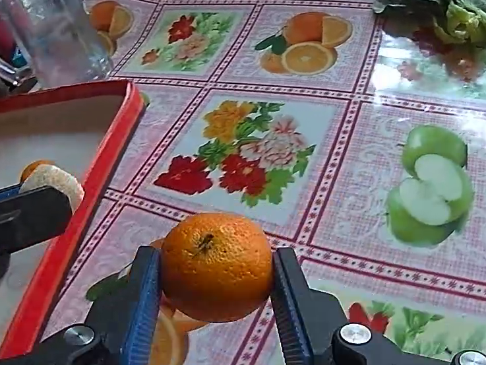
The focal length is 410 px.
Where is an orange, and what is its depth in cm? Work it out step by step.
Location: (215, 254)
Opposite edges: (161, 267), (272, 267)
Apparent span = 272 - 161 = 111 px
Physical span ≈ 3.1 cm
Depth = focal length · physical span / apparent span = 410 · 3.1 / 111 = 11.5 cm
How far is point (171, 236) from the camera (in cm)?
11.7
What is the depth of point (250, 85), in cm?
31.6
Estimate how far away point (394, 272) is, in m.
0.18
